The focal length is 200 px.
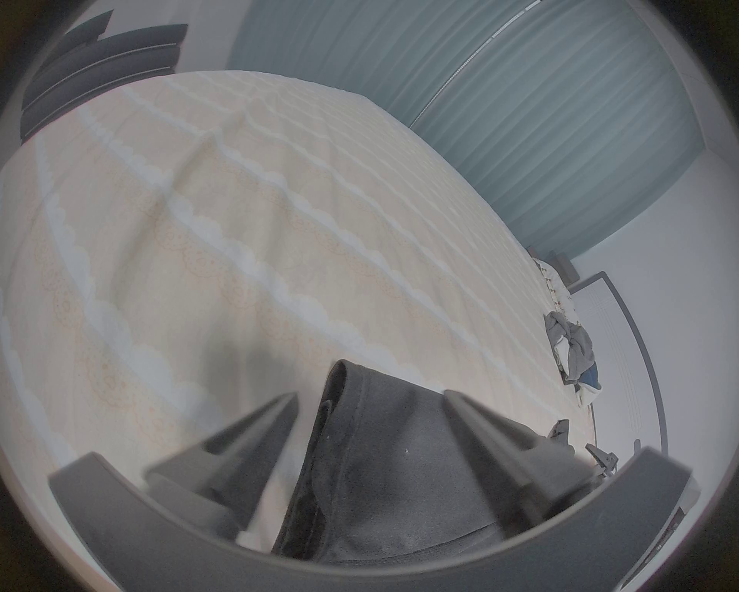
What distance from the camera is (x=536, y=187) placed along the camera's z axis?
3.388 ft

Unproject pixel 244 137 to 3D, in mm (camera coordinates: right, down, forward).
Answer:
(-128, -164, 151)

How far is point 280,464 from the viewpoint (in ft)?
0.231

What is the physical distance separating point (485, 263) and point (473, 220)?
18.9 centimetres

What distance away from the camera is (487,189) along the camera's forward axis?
46.02 inches

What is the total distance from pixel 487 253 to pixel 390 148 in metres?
0.323

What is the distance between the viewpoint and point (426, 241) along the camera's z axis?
0.244 meters

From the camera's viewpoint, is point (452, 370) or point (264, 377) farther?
point (452, 370)

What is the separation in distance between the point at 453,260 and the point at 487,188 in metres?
1.339

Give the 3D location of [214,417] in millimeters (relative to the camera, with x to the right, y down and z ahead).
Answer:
(-66, 52, 64)

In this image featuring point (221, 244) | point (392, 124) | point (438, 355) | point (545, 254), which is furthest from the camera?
point (545, 254)

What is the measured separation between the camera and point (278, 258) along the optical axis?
120 millimetres

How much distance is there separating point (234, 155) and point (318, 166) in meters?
0.088

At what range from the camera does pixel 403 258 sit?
0.197 metres

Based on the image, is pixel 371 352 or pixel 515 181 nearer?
pixel 371 352

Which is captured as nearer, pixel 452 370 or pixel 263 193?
pixel 263 193

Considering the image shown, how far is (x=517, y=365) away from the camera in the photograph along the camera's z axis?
0.821 ft

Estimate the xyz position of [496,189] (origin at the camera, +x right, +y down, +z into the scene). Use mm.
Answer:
(887, -748, 1146)

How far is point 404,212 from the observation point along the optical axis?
0.251m

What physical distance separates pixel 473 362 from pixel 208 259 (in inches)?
9.34

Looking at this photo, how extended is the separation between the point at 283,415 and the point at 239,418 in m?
0.020

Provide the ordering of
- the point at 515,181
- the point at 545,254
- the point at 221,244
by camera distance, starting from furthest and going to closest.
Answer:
the point at 545,254 → the point at 515,181 → the point at 221,244

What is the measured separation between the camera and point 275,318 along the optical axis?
10.3 cm
